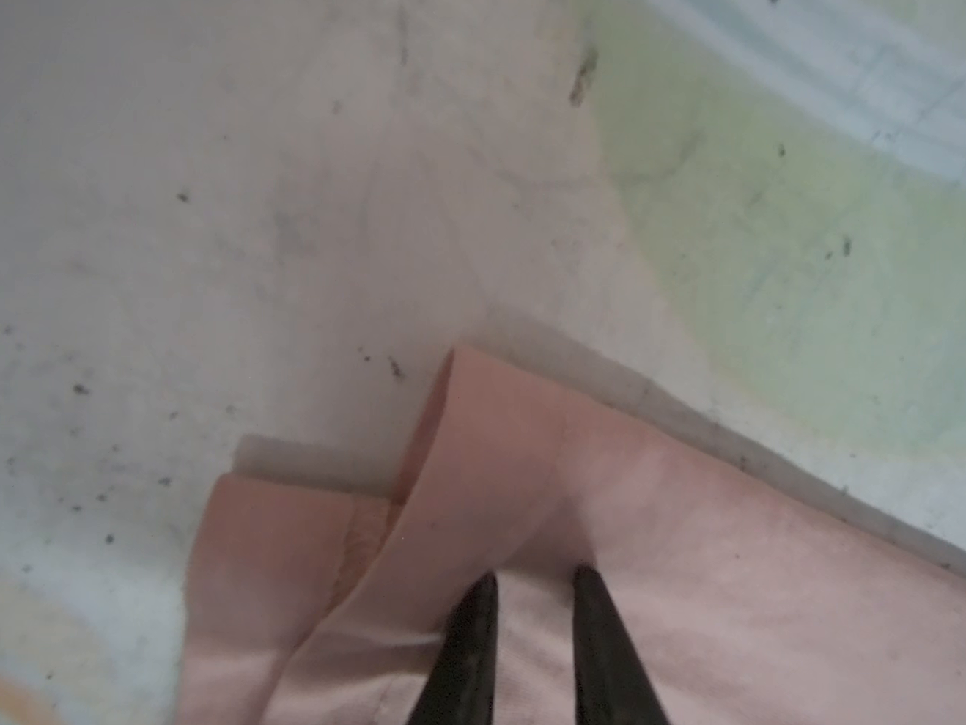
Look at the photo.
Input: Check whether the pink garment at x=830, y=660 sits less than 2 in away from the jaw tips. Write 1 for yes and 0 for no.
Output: 0
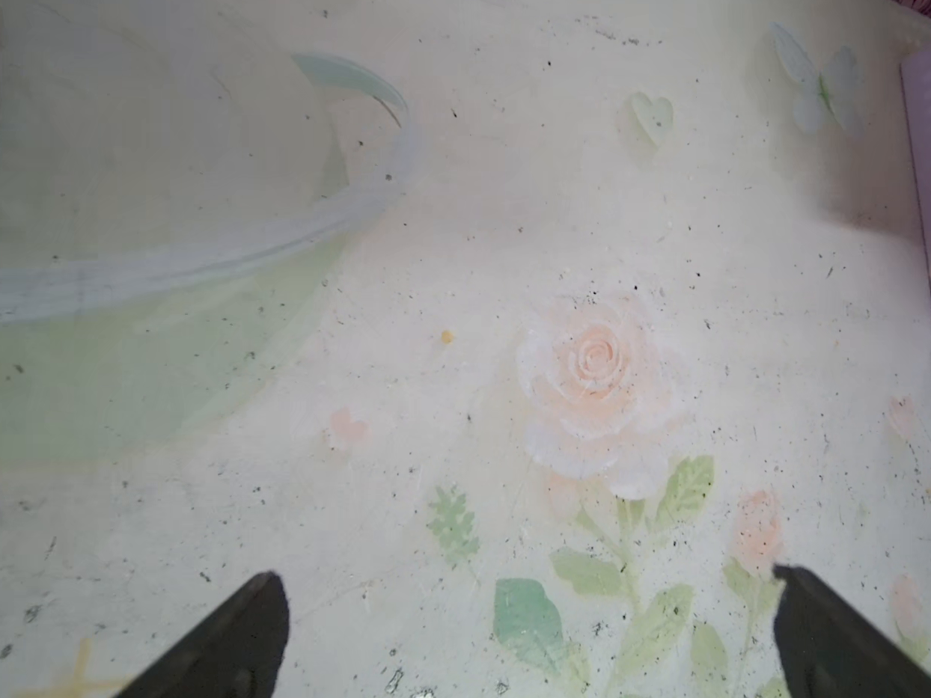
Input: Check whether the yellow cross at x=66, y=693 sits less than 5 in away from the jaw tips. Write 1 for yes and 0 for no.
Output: 0
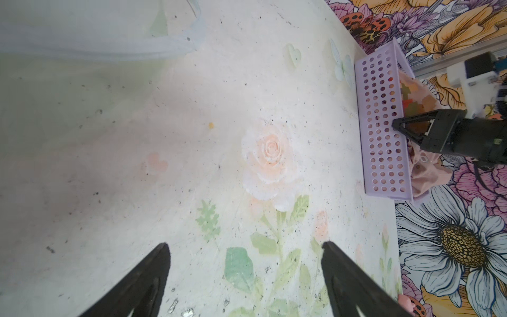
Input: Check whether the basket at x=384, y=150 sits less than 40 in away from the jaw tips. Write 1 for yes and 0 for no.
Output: 1
